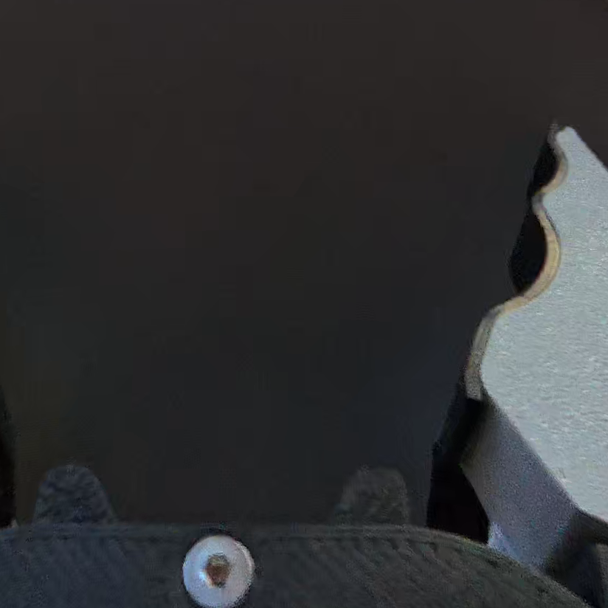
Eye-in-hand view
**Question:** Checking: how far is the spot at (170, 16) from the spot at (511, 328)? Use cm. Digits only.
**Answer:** 10.8

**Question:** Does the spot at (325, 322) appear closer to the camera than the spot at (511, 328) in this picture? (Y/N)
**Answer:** N

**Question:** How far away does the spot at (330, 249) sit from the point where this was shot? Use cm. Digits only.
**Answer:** 14.0

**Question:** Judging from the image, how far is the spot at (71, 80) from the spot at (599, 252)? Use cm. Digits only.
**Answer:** 11.7

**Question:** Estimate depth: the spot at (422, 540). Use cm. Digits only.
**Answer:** 6.1

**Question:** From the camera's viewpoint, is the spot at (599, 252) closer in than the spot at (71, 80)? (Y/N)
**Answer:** Y

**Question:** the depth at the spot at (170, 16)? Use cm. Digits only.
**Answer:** 13.4

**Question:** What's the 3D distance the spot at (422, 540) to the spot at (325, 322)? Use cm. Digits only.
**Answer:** 8.2

